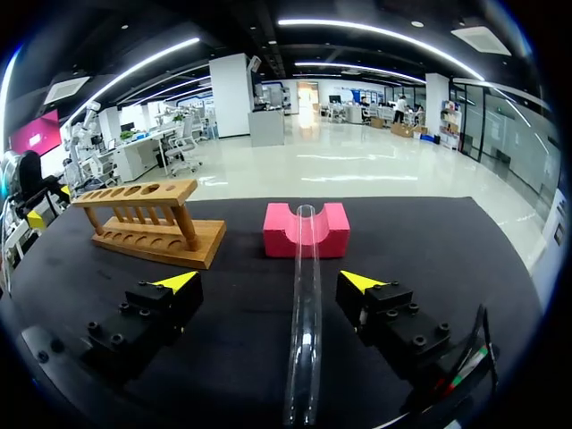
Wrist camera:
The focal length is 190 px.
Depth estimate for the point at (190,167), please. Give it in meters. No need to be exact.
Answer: The depth is 2.88 meters.
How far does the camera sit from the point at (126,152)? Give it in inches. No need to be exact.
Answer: That's 104 inches.
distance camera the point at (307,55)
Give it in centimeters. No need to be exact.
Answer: It's roughly 405 centimeters from the lens.
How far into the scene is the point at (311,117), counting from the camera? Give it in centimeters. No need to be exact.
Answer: About 524 centimeters from the camera.
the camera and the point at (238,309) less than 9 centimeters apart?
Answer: No
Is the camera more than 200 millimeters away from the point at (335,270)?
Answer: No
